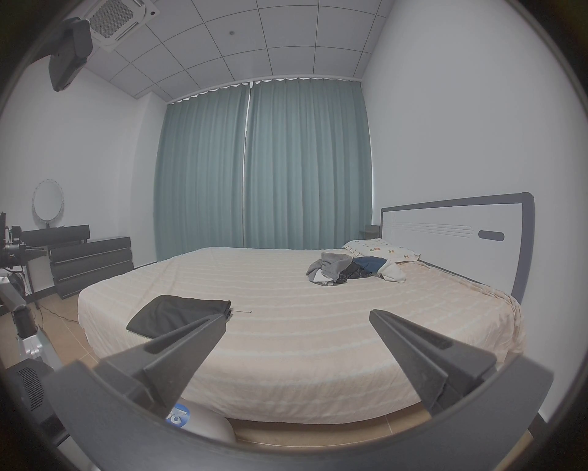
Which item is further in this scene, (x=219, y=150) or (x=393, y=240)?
(x=219, y=150)

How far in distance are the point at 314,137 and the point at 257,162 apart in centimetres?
83.0

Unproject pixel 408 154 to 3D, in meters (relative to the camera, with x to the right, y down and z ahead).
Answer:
(1.007, -0.712, 1.118)

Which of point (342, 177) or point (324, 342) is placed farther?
point (342, 177)

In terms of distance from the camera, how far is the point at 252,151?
193.9 centimetres

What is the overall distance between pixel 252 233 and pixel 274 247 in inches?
13.72

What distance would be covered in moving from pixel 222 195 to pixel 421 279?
7.381 ft

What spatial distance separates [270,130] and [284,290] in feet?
6.820

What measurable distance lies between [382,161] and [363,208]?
642 millimetres

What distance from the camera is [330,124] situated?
185.8 cm

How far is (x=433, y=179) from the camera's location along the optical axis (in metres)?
0.857

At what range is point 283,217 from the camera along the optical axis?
2.021 m

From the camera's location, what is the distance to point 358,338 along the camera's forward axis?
14.57 inches

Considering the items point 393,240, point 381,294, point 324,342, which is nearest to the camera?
point 324,342

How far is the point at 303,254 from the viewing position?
147.7 cm

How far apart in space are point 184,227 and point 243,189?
108.1 cm

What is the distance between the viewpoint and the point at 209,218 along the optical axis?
2.049 m

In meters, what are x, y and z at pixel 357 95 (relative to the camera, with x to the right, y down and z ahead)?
(0.946, -2.062, 1.765)

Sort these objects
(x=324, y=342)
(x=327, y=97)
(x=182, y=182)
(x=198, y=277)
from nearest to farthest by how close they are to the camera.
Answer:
(x=324, y=342), (x=198, y=277), (x=327, y=97), (x=182, y=182)

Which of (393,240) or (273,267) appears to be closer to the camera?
(273,267)

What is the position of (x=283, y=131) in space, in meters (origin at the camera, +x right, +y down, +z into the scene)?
(-0.132, -1.397, 1.897)

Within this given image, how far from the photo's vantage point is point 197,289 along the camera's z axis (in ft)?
2.132

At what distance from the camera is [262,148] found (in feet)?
6.336
